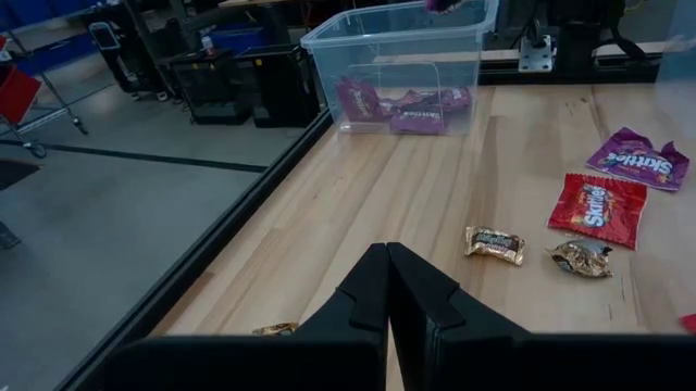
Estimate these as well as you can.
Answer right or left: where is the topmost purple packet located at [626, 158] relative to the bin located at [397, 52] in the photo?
Right.
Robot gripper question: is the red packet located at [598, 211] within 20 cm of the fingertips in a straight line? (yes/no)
No.
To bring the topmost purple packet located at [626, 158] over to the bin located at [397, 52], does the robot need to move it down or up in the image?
Up.
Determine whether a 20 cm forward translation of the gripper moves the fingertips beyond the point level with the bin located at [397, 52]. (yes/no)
No.
